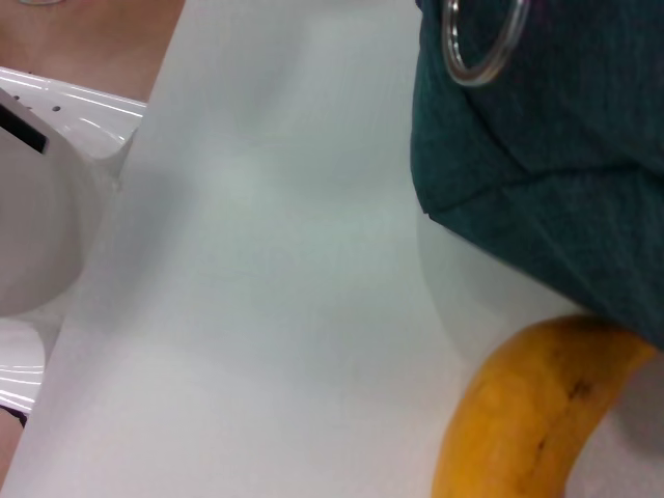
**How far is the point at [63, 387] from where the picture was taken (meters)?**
about 0.208 m

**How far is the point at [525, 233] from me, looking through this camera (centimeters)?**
about 16.1 cm

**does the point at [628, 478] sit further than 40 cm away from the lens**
no

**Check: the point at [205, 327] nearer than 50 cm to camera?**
yes

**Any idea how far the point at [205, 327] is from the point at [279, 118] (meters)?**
about 0.076 m

